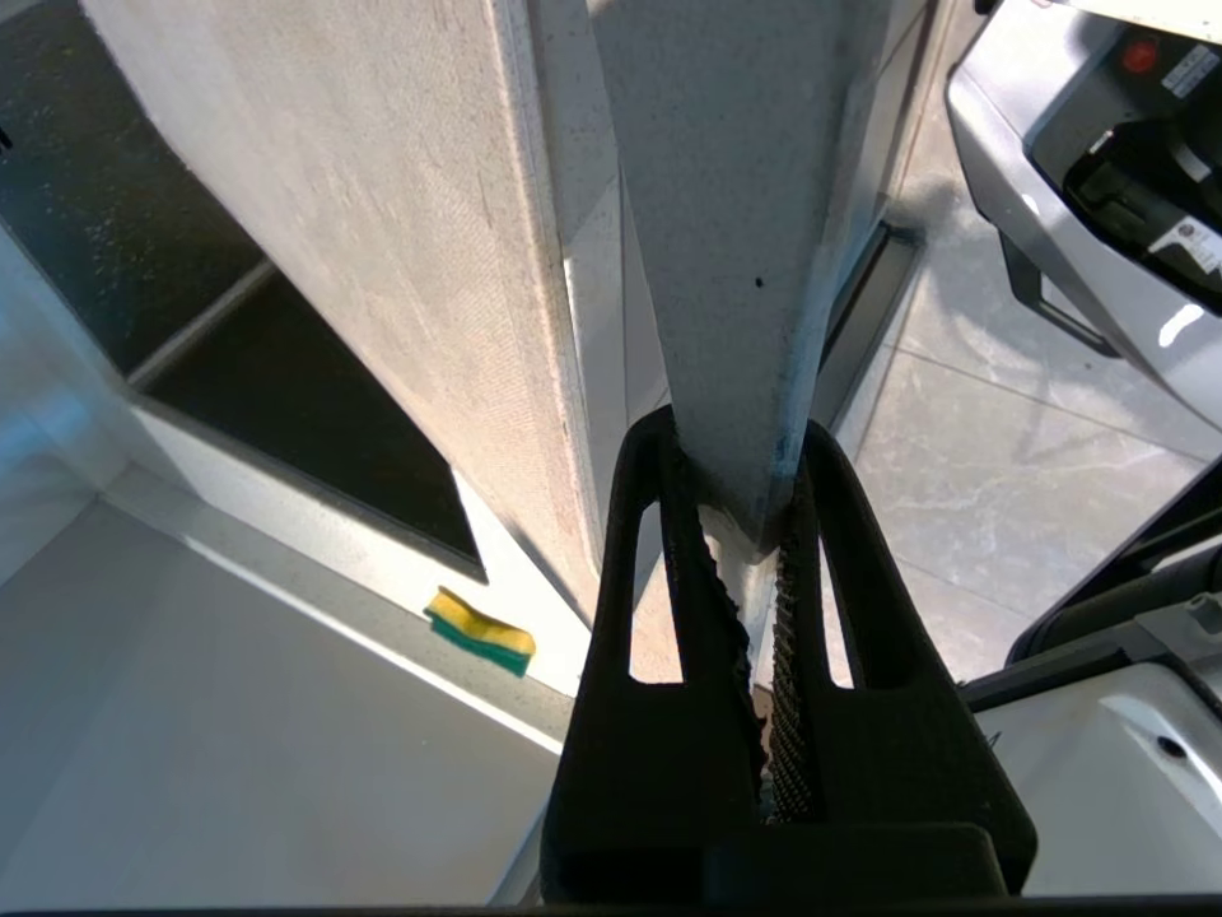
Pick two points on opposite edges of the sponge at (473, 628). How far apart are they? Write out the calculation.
Actual size ≈ 9.8 cm
Edges: (428, 605), (529, 658)
Size in the image = √((529 - 428)² + (658 - 605)²) = 114 px
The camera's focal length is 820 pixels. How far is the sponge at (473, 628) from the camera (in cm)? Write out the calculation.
Depth = focal length · actual size / size in the image = 820 · 9.8 / 114 = 70.5 cm
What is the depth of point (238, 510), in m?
0.851
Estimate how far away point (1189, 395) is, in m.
0.951
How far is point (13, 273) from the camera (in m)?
0.647
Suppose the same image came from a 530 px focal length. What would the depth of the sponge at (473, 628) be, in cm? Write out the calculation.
Depth = focal length · actual size / size in the image = 530 · 9.8 / 114 = 45.6 cm
